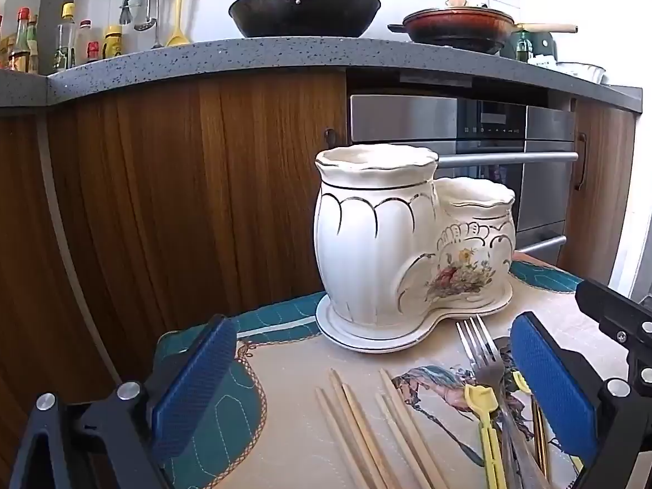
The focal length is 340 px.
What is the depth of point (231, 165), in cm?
45.2
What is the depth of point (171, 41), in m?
0.760
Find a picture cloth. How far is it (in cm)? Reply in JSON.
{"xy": [275, 460], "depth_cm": 16.2}
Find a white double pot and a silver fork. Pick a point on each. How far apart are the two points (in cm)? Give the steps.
White double pot: pixel (402, 243), depth ≈ 21.5 cm
Silver fork: pixel (480, 349), depth ≈ 25.9 cm
Difference in the image plane ≈ 11.5 cm
Depth difference = 25.9 - 21.5 = 4.4 cm
Total distance = √(difference in the image plane² + depth difference²) = √(11.5² + 4.4²) = 12.3 cm
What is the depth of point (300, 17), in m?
0.598
